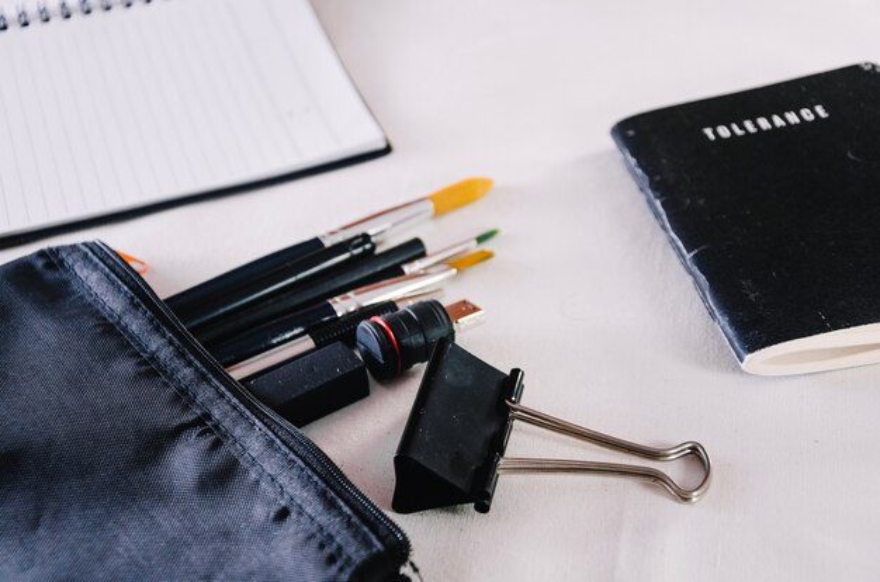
- Would the black binder clip go between two walls 0.1 m apart? (yes/no)
- yes
- The pencil case zipper or the black pen barrel at [314, 293]: which one is farther away from the camera? Answer in a sentence.
- As for the pencil case zipper and the black pen barrel at [314, 293], the farther away is the black pen barrel.
- What is the true 3D distance from the black binder clip at [481, 437] to the black pen barrel at [314, 293] in meters? Round it. Answer in a sentence.
- In the real scene, the black binder clip at [481, 437] and the black pen barrel at [314, 293] are separated by 0.09 m, point to point.
- At what distance from the camera does the black binder clip appear in meters? Round it. Answer in a sentence.
- The black binder clip lies at roughly 0.45 m from the camera.
- Need the black binder clip's length. Give it in meters. Round it. Answer in a sentence.
- Measured end to end, the black binder clip is approximately 0.09 m.
